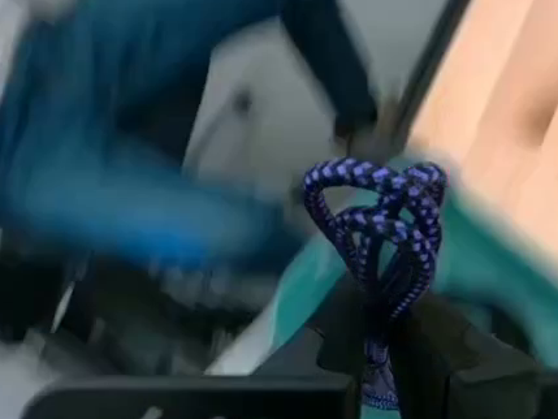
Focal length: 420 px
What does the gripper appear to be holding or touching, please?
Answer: It appears to be holding a knotted purple and black cord.
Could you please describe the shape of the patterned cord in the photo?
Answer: Several intertwined loops
Is the spot at column 419, row 85 or the spot at column 407, row 345 the nearer one?
Answer: spot at column 407, row 345
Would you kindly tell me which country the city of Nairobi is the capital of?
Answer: Kenya
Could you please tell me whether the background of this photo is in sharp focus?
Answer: No, it's blurry.
